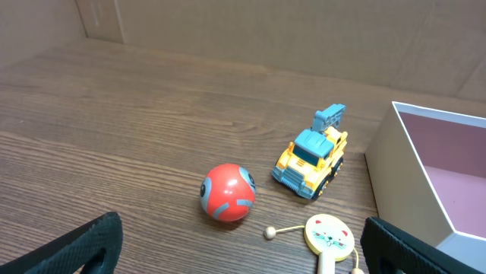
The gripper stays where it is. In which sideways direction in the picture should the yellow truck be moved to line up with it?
left

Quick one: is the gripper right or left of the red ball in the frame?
right

